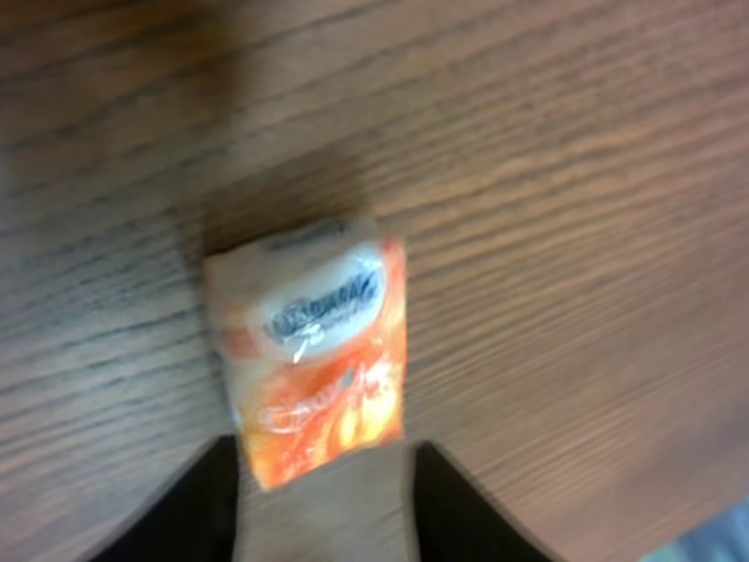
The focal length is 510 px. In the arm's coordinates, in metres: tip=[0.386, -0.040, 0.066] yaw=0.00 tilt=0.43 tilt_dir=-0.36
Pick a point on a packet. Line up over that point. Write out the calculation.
Packet: pixel (306, 288)
Where the gripper would land: (265, 338)
Error right in the picture ≈ 0.012 m
Error up in the picture ≈ 0.010 m
Picture right, in the arm's axes = (cos(yaw), sin(yaw)) = (cos(0.00), sin(0.00)) = (1.000, 0.000)
Picture up, in the arm's axes = (-sin(yaw), cos(yaw)) = (0.000, 1.000)
Move = error right × picture right + error up × picture up = 0.012 × (1.000, 0.000) + 0.010 × (0.000, 1.000) = (0.012, 0.010) m
Target = tip + move = (0.386, -0.040) + (0.012, 0.010) = (0.398, -0.030) m
Distance to move = √(0.012² + 0.010²) = 0.016 m
Lined up before the move (within 0.02 m)? 0.016 < 0.02, so yes
